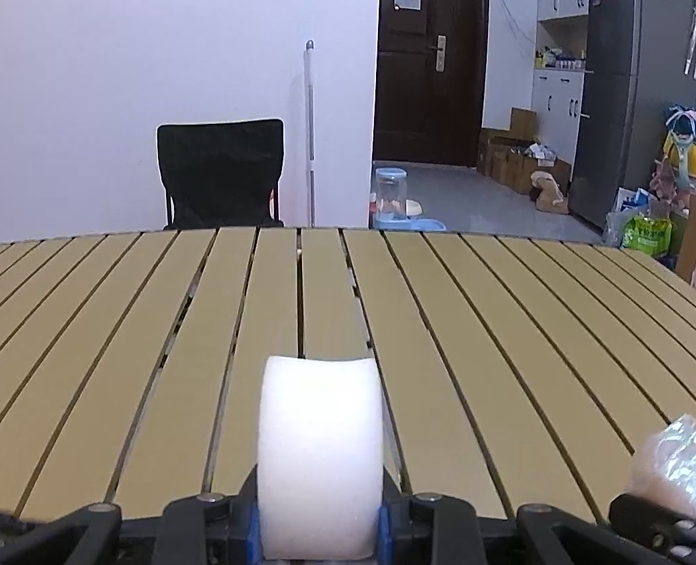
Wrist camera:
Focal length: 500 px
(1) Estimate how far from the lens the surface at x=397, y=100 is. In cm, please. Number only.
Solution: 399.6
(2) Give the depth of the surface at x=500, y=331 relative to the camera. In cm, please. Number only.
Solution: 47.0
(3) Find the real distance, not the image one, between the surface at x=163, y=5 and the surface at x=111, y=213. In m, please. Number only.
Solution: 0.854
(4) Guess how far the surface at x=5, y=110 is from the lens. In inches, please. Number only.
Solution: 62.9
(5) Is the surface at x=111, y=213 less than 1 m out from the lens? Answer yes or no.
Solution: no
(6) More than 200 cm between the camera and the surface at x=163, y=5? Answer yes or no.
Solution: no
